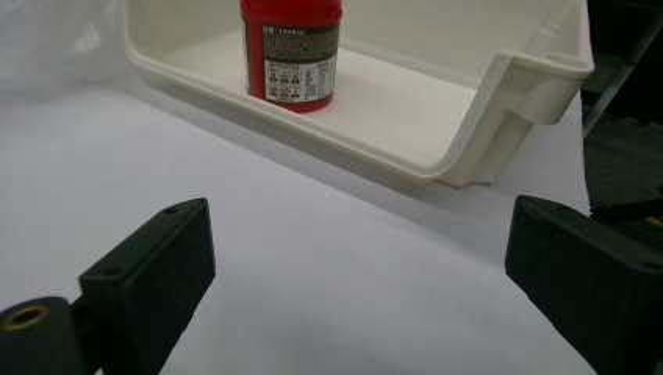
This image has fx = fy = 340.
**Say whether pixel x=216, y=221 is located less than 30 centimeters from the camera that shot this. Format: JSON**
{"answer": true}

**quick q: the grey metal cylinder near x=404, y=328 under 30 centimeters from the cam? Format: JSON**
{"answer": null}

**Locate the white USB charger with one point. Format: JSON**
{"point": null}

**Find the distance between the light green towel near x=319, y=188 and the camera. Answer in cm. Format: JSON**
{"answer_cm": null}

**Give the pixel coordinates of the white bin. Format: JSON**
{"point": [501, 100]}

